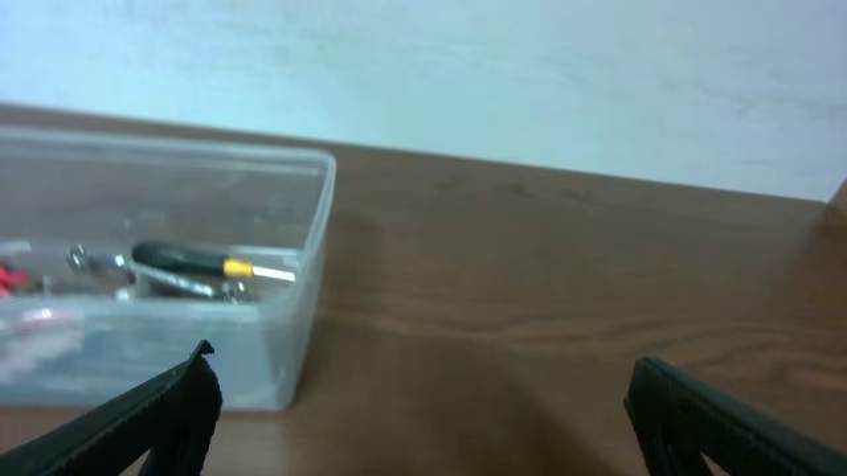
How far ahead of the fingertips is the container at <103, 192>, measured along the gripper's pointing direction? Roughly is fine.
Still 0.28 metres.
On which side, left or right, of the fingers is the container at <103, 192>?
Left for the container at <103, 192>.
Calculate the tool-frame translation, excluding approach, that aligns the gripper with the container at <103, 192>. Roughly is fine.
It's 0.28 metres left and 0.05 metres down.
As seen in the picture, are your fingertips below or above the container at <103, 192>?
In the picture, the fingertips are below the container at <103, 192>.
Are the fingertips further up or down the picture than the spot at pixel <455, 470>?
The fingertips are further up in the picture.
